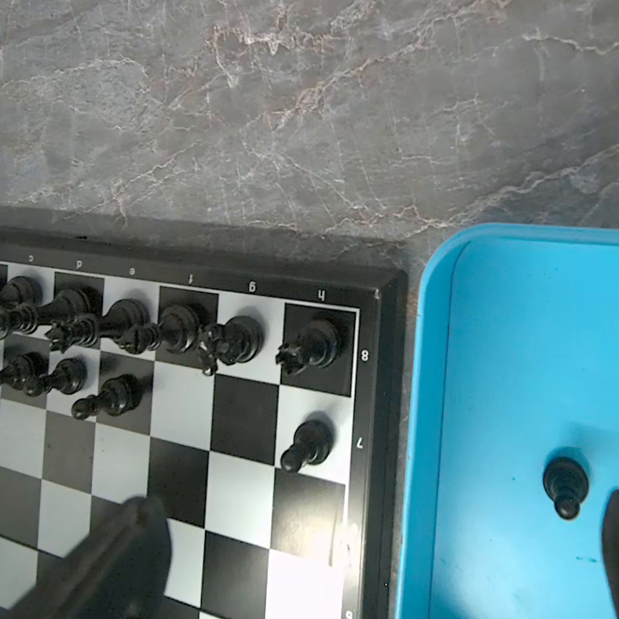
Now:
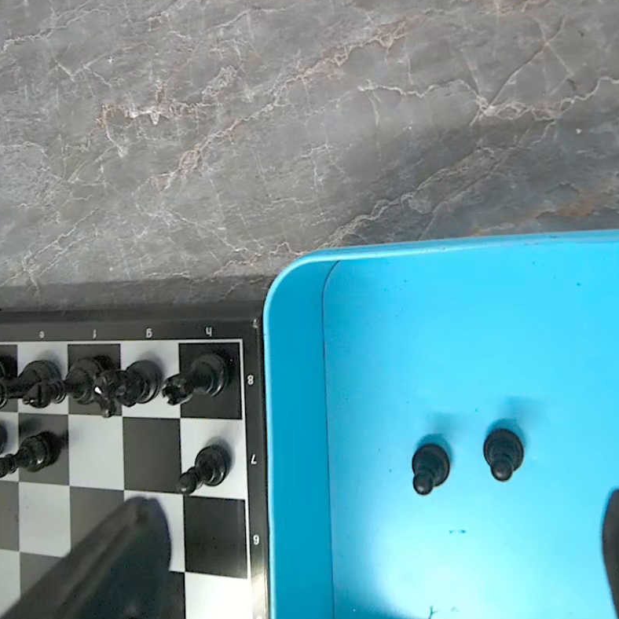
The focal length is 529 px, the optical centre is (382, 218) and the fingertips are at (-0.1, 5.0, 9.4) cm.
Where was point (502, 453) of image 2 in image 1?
out of view
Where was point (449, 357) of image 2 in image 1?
[604, 365]
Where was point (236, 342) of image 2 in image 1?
[352, 311]
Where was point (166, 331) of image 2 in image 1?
[273, 287]
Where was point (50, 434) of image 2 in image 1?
[132, 377]
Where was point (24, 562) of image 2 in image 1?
[95, 505]
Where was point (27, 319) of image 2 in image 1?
[117, 252]
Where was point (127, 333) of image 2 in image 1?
[228, 283]
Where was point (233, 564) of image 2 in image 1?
[326, 550]
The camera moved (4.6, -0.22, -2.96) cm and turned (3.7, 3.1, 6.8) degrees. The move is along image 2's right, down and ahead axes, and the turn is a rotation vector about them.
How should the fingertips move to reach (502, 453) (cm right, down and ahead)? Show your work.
Match in image 1: out of view, so can't triangulate
Depth by eye ≈ 19.9 cm
Right of the camera ≈ 4.5 cm
Down from the camera ≈ 8.3 cm
Offset = (right, down, depth) − fingertips = (4.5, 8.3, 19.9) − (-0.1, 5.0, 9.4) = (4.6, 3.3, 10.5) cm
If I closed now, would that point be between the fingertips? no
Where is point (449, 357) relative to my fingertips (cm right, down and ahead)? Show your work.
Match in image 1: (604, 365)
Lens distortion: small
With the camera's turn undone = (604, 365) rotated by (-3.7, -3.1, -6.8) degrees = (592, 373)
Disparity in x = 592 − 449 = 143 px
Pixels from centre = 592 − 382 = 210 px
Depth = (focal length × move right − pixels from centre × move ahead) ÷ disparity = (529 × 4.6 − 210 × (-2.96)) ÷ 143 = (2433.4 − (-621.6)) ÷ 143 = 3055 ÷ 143 = 21.4 cm
Right of the camera ≈ 2.7 cm
Down from the camera ≈ 5.2 cm
Offset = (right, down, depth) − fingertips = (2.7, 5.2, 21.4) − (-0.1, 5.0, 9.4) = (2.8, 0.2, 12.0) cm
If I closed now, would that point be between the fingertips? no
